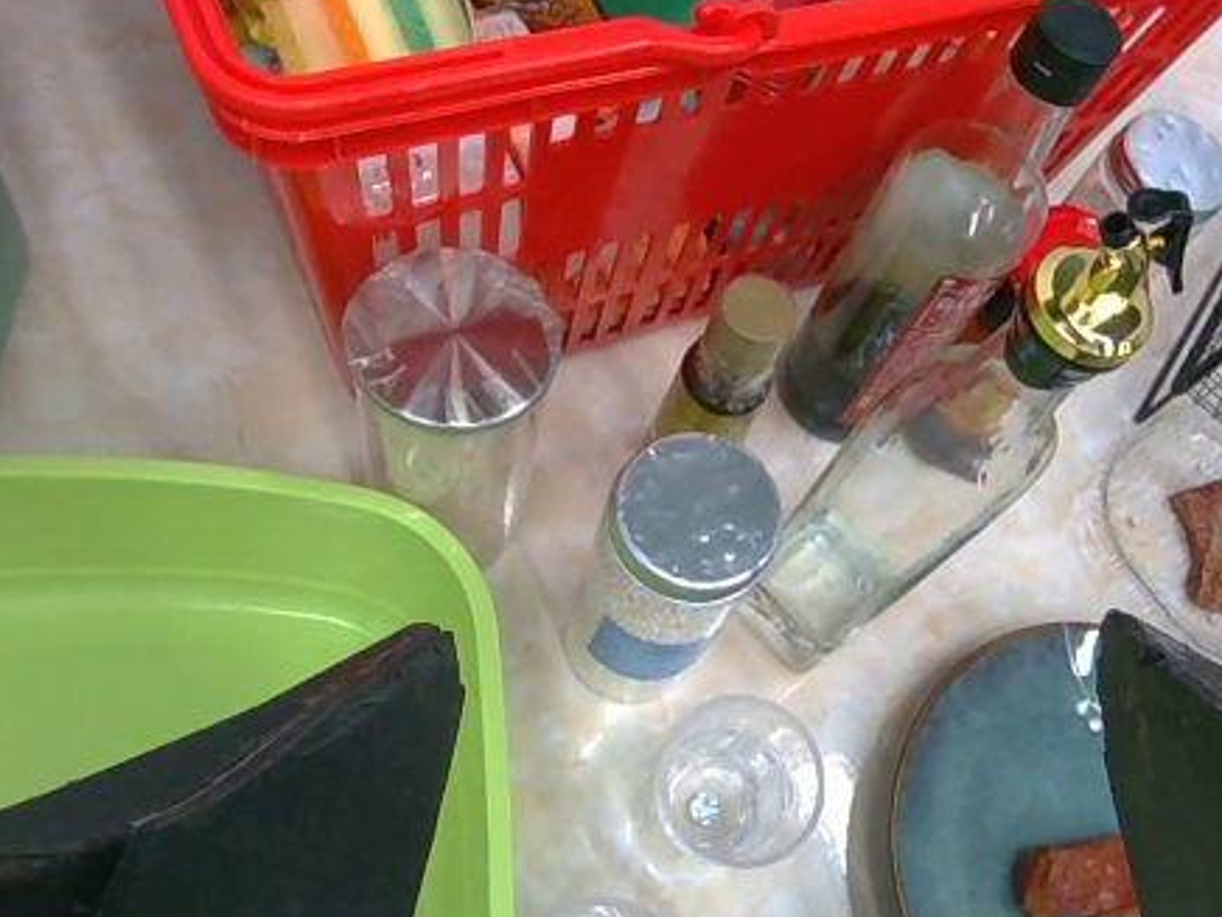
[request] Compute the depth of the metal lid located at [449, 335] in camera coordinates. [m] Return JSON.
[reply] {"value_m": 0.354}
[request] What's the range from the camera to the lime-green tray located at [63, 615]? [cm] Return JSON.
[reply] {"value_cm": 42.6}
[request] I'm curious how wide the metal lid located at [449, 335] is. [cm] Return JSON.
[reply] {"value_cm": 6.9}
